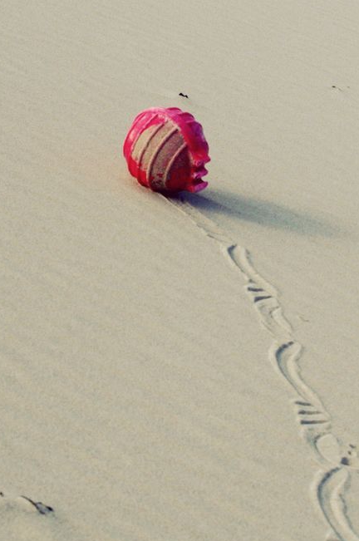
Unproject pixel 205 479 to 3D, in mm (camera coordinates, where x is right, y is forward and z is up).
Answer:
(75, 3510, -603)

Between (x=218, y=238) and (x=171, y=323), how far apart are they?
80cm

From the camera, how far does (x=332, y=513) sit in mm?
3462

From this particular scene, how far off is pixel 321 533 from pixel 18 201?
221 cm

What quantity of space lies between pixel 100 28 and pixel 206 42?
649mm

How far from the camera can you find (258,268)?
192 inches

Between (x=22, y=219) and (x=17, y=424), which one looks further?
(x=22, y=219)

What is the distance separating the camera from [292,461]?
3665 mm

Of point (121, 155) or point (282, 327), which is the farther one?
point (121, 155)

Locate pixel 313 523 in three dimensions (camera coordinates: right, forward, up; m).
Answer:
(0.38, 3.39, -0.71)

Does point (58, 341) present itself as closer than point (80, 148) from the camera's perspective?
Yes

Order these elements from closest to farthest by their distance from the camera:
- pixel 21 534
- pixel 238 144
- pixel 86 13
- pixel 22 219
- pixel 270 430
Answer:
pixel 21 534 → pixel 270 430 → pixel 22 219 → pixel 238 144 → pixel 86 13

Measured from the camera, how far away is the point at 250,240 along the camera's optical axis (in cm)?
509

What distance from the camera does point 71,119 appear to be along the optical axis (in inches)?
235

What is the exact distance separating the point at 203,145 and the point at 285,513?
209cm

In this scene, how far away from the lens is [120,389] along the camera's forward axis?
3855mm

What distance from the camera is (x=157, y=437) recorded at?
12.0 ft

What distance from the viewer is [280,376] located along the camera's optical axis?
13.6 ft

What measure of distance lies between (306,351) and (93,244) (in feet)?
3.25

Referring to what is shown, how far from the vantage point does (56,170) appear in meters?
5.37

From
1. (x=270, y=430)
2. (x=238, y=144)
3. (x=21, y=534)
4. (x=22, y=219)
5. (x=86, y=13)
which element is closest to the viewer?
(x=21, y=534)

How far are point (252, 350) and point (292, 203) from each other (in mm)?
1477

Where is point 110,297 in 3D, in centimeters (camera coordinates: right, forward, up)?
(-25, 443, -10)
